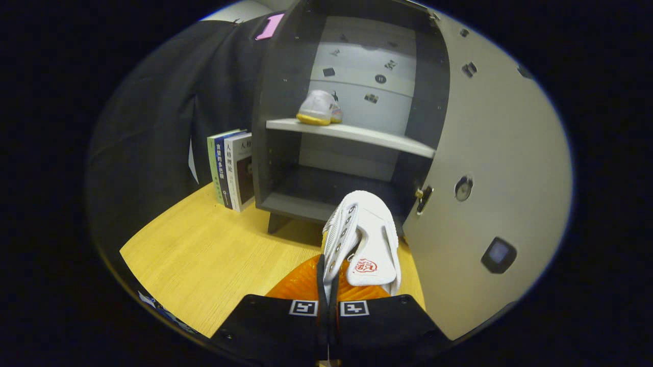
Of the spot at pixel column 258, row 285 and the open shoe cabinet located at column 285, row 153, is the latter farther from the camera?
Yes
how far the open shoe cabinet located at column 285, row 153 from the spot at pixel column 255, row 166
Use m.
Approx. 0.149m
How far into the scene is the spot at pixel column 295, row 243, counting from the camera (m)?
Approx. 0.403m
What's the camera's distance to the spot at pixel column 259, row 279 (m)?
Approx. 0.286m
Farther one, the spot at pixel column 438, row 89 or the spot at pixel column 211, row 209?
The spot at pixel column 211, row 209
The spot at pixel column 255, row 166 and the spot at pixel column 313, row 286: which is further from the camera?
The spot at pixel column 255, row 166
